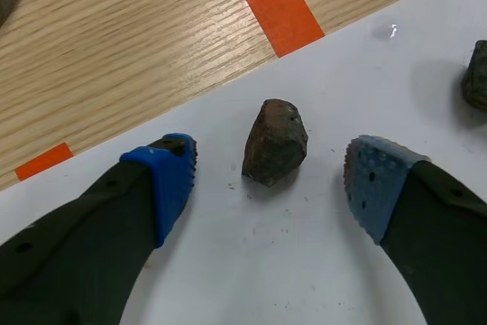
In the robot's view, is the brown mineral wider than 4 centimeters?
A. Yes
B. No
B

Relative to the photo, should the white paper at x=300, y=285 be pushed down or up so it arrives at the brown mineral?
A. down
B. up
B

